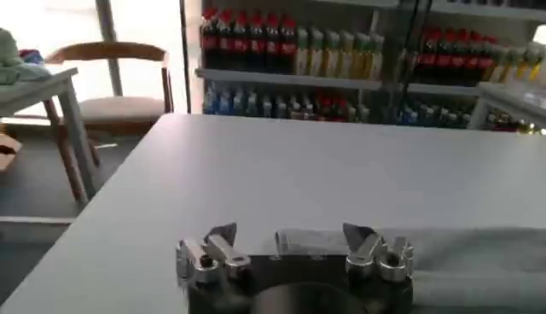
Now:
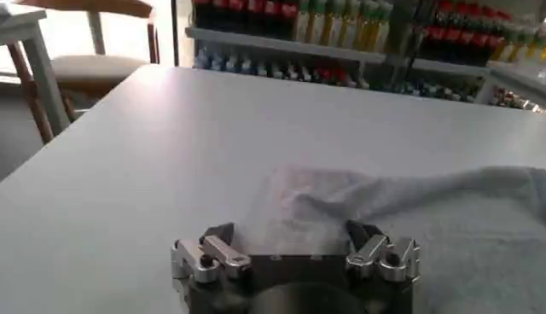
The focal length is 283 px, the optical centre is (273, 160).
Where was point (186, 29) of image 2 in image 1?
[196, 70]
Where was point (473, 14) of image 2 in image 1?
[461, 40]
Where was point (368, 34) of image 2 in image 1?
[364, 64]
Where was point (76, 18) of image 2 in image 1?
[97, 64]
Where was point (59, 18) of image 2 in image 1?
[83, 66]
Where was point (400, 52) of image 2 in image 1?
[394, 79]
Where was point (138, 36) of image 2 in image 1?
[152, 76]
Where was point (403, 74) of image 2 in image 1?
[399, 98]
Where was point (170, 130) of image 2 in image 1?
[191, 175]
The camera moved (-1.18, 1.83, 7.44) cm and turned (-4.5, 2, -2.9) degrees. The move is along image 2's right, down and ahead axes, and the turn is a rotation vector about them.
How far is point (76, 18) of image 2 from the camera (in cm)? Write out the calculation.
Same point in image 1: (97, 64)
Lens distortion: small
Without the rotation = (97, 64) rotated by (4.5, -2, 2.9) degrees = (83, 26)
Shift in y = 26 - 18 = 8 px, too small to triangulate
Estimated depth: about 165.4 cm
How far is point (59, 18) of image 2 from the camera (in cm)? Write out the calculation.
Same point in image 1: (83, 66)
Lens distortion: small
Without the rotation = (83, 66) rotated by (4.5, -2, 2.9) degrees = (68, 27)
Shift in x = 68 - 59 = 9 px, too small to triangulate
Estimated depth: about 164.5 cm
